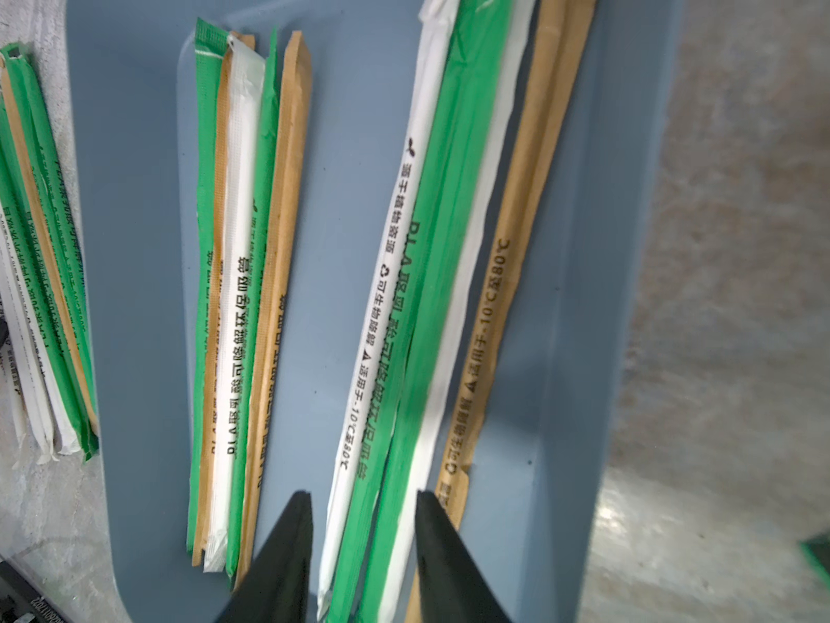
Before approaching the tan straw @ (503, 301), the arm must first move 4.0 cm to the right and 4.2 cm up.
The approach depth from the fingertips to the tan straw @ (503, 301) is about 3.7 cm.
